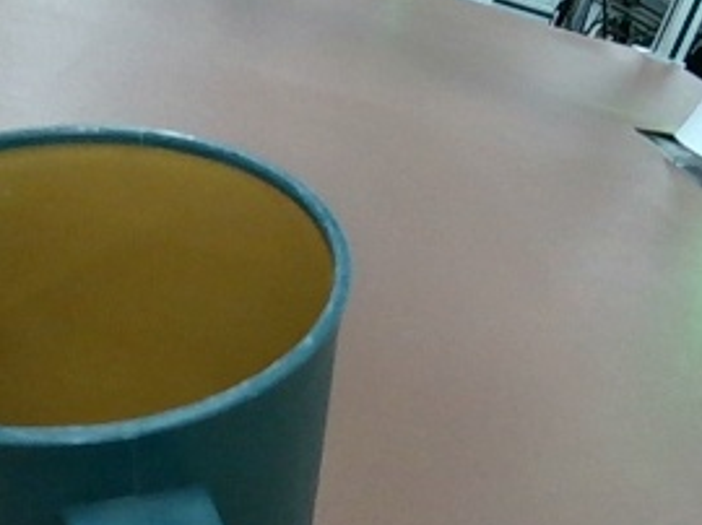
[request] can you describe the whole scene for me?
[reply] a round teal container sits at the left, and its inside or contents look brownish-orange. it's on a wide pinkish-tan surface that fills most of the view. at the top right there are some dark and white items, partly cut off.
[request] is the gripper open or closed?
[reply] can't tell, no clear gripper in view
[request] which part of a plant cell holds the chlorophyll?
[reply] the chloroplasts
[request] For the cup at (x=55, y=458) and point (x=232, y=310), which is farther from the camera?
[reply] Point (x=232, y=310)
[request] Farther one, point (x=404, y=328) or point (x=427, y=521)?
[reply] Point (x=404, y=328)
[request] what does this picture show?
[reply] a teal cup-like container with a brownish-orange inside or contents, on a pinkish-tan surface.
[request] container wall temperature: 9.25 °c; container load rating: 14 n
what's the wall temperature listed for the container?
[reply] the container's wall temperature is listed as 9.25 °c.
